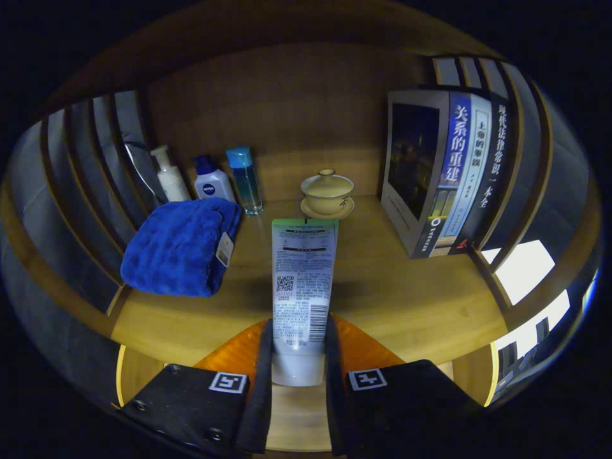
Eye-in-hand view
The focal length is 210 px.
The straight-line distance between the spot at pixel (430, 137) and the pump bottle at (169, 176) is 43.2 centimetres.
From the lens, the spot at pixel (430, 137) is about 16.7 centimetres away.
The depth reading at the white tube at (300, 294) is 12.1 centimetres.
